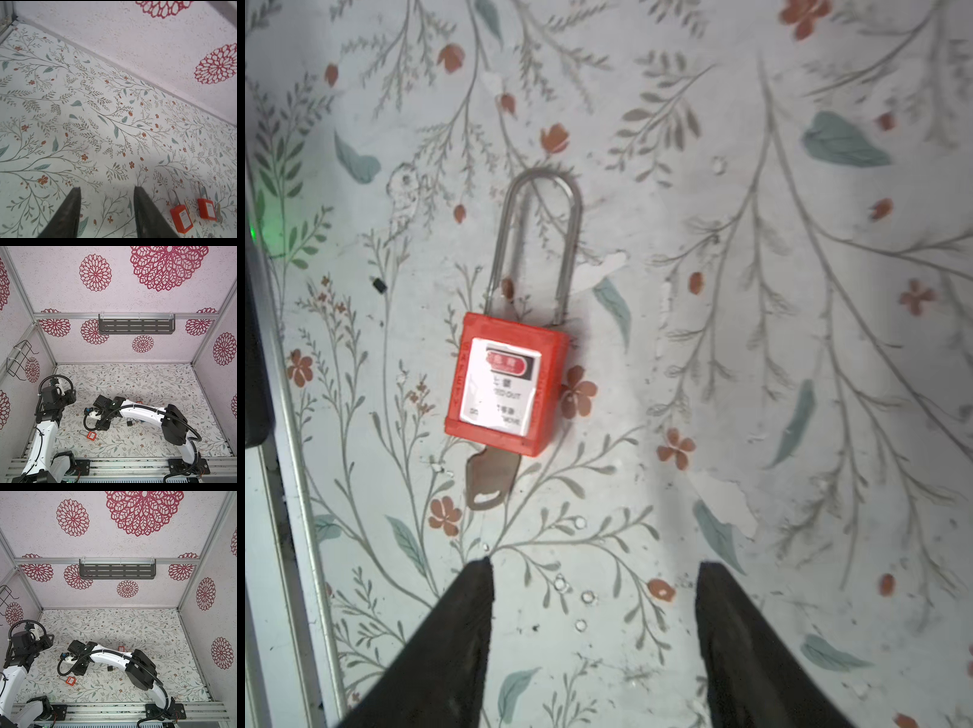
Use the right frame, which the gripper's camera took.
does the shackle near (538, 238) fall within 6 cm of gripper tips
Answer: no
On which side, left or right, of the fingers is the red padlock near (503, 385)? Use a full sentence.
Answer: With the gripper as reference, the red padlock near (503, 385) sits to the left.
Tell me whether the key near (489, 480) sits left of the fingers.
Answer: yes
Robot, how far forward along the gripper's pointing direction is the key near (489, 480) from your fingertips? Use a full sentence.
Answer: Along the tool axis, the key near (489, 480) sits beyond the tool tip by 7.2 cm.
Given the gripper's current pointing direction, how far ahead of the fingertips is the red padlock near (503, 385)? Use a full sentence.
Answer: Projected onto the approach axis, the distance from the fingertips to the red padlock near (503, 385) comes to 7.1 cm.
